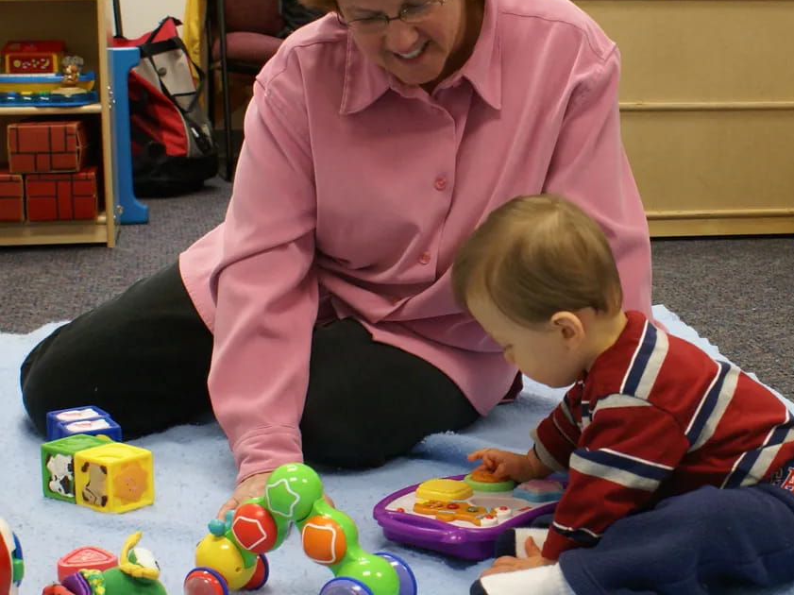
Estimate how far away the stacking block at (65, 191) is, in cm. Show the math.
Edge pixels: (24, 194), (98, 194)
True size ≈ 17.5 cm
Apparent size = 98 - 24 = 74 px
Focal length ≈ 1130 px
Distance = focal length * true size / apparent size = 1130 * 17.5 / 74 = 267.2 cm
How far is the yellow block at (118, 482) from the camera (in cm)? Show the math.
Edge pixels: (74, 477), (154, 477)
True size ≈ 8.7 cm
Apparent size = 154 - 74 = 80 px
Distance = focal length * true size / apparent size = 1130 * 8.7 / 80 = 122.9 cm
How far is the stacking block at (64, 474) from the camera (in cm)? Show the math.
Edge pixels: (45, 442), (112, 442)
True size ≈ 7.4 cm
Apparent size = 112 - 45 = 67 px
Distance = focal length * true size / apparent size = 1130 * 7.4 / 67 = 124.8 cm
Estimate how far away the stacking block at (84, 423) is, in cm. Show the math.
Edge pixels: (46, 423), (119, 425)
True size ≈ 8.7 cm
Apparent size = sqrt((119 - 46)^2 + (425 - 423)^2) = 73 px
Distance = focal length * true size / apparent size = 1130 * 8.7 / 73 = 134.7 cm
